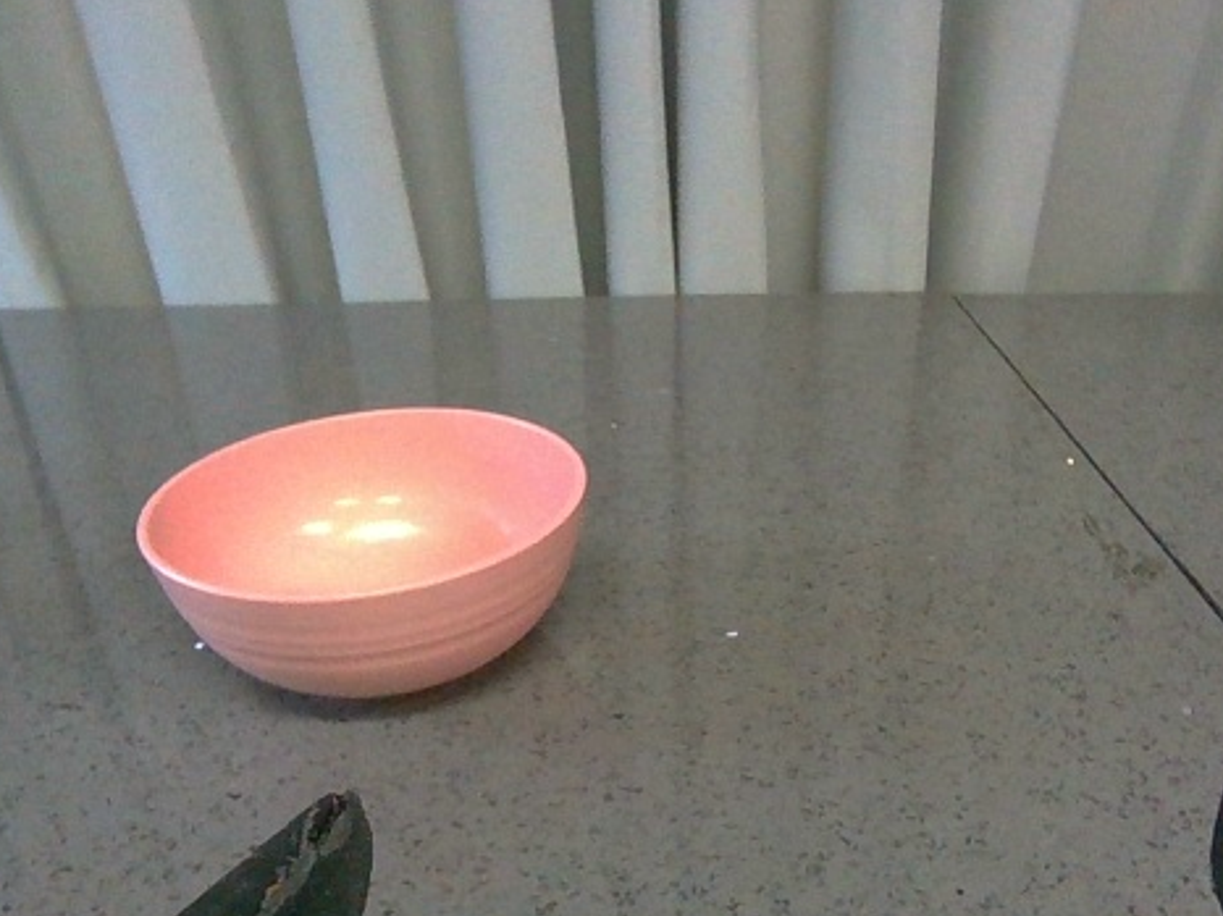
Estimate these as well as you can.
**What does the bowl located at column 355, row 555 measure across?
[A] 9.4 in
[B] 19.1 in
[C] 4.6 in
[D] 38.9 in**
[C]

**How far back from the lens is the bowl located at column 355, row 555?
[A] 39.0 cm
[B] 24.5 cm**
[A]

